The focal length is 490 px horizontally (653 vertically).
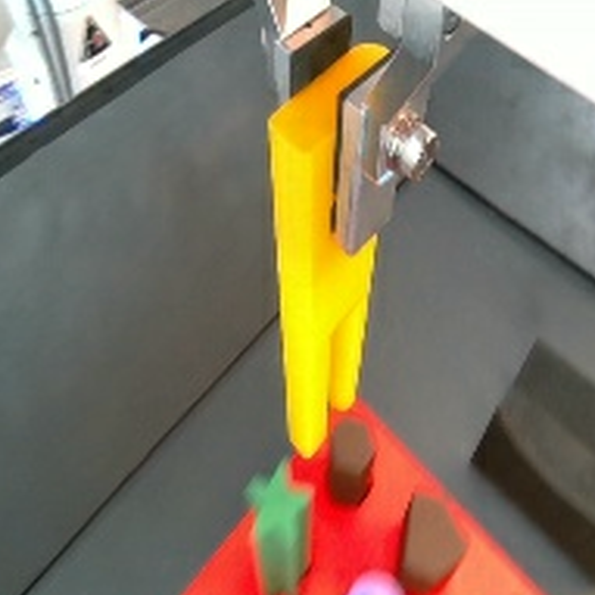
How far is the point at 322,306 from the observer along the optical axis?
171 mm

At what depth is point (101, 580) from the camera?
1.280 ft

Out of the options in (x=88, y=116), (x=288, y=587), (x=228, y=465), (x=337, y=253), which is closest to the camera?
(x=337, y=253)

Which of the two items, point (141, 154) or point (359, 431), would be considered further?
point (141, 154)

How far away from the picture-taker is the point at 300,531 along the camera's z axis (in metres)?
0.280

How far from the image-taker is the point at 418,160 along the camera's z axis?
0.377 feet

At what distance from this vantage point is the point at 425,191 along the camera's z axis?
0.596m

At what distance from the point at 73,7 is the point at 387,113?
0.519 metres

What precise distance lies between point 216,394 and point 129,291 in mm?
110

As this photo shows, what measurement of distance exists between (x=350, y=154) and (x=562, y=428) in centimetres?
41.1

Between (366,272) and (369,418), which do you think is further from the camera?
(369,418)

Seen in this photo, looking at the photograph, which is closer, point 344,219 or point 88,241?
point 344,219

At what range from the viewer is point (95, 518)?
413 mm

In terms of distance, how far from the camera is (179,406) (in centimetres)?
44.8

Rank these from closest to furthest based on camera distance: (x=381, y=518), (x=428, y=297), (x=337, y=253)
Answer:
(x=337, y=253), (x=381, y=518), (x=428, y=297)

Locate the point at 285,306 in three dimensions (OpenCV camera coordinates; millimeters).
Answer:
(-4, 3, 175)

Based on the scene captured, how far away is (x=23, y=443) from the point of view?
380mm

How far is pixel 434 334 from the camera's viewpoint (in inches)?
19.60

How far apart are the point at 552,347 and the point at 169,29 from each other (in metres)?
0.783

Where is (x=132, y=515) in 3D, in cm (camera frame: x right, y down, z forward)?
(-14.0, 13.9, 41.4)

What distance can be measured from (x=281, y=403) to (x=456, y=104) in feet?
1.160

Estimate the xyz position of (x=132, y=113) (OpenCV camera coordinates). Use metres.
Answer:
(-0.142, -0.119, 0.419)

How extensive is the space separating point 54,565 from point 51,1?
1.345ft
